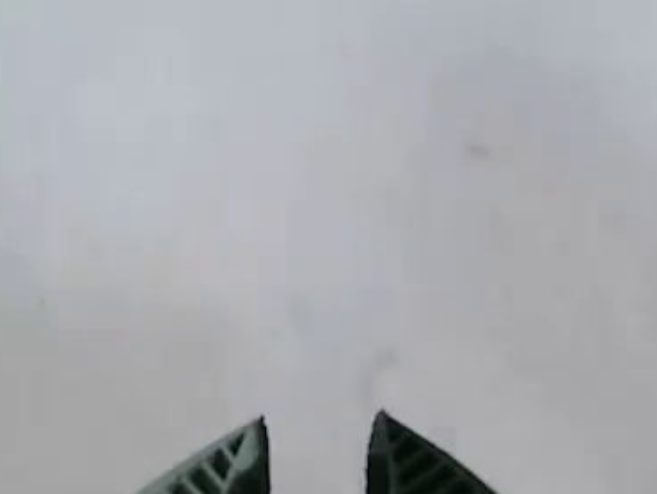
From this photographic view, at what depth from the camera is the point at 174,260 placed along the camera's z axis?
184 millimetres

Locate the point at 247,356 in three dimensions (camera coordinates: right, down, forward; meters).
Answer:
(-0.018, 0.025, 0.182)

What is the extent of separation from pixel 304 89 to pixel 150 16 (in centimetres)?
4.1

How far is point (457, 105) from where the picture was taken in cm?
20.0

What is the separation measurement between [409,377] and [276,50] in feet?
0.28

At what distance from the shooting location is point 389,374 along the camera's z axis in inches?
7.30

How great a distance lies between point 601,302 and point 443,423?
0.05m

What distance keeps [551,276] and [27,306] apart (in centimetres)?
12.2

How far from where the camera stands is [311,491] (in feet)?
0.58

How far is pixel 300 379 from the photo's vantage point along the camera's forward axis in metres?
0.18

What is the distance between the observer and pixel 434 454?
11.2 cm

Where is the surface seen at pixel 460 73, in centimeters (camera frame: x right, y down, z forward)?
(3.2, -4.2, 20.2)

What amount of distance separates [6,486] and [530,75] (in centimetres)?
15.5

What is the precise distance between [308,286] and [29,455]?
0.07m

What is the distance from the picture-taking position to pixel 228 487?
0.10m

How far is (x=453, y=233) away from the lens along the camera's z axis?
19.4 cm

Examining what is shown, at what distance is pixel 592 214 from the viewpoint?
199 millimetres

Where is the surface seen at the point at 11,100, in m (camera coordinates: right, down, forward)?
(-0.074, -0.034, 0.186)
